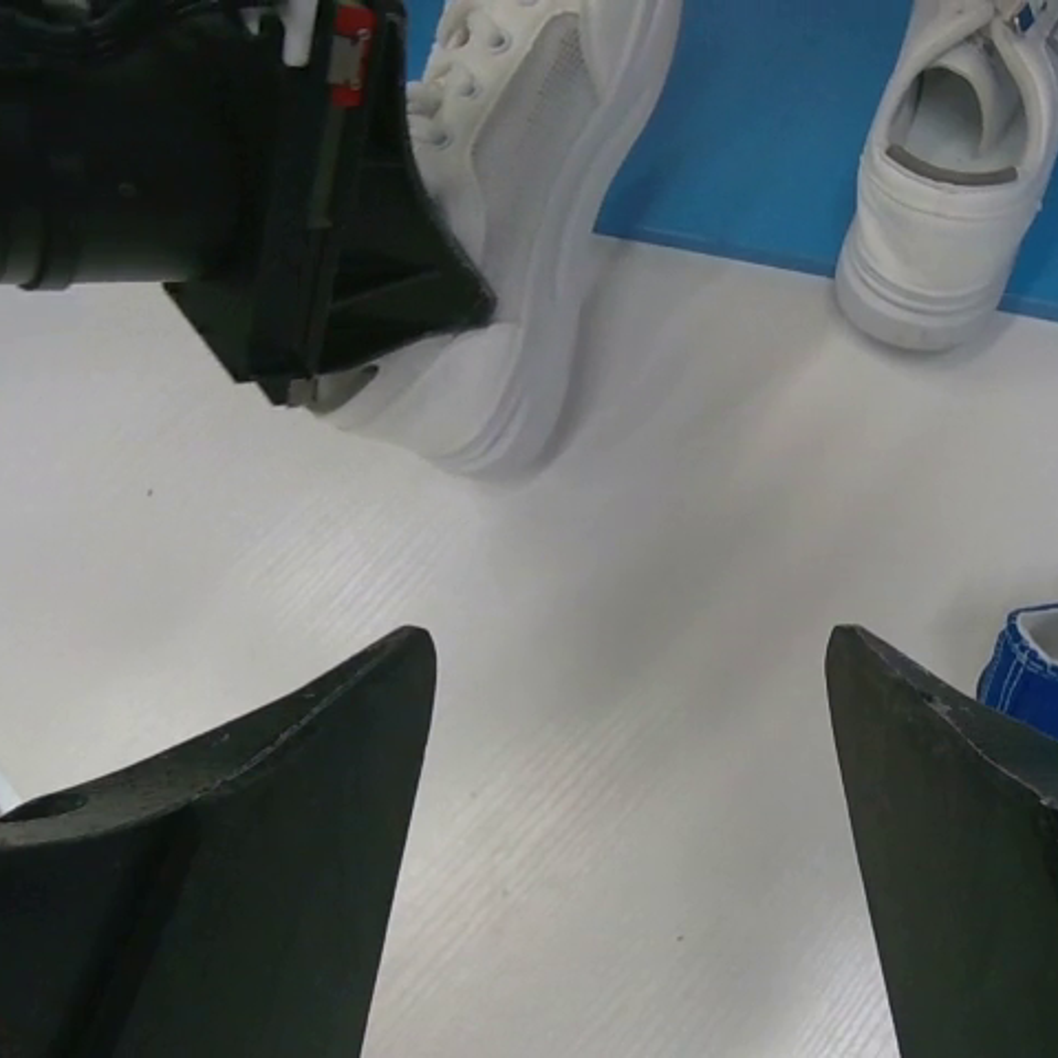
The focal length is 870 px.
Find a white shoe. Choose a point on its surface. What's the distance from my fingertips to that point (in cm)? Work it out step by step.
Where the fingertips would meet: at (628, 653), depth ≈ 14.9 cm
White shoe: at (995, 76), depth ≈ 34.3 cm
Forward = object depth - fingertip depth = 34.3 - 14.9 = 19.4 cm
Right of the fingertips ≈ 14.2 cm
Down from the fingertips ≈ -20.5 cm
Total distance = sqrt(forward^2 + right^2 + down^2) = sqrt(19.4^2 + 14.2^2 + (-20.5)^2) = 31.6 cm
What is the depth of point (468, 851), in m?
0.329
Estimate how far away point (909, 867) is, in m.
0.106
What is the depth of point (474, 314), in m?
0.290
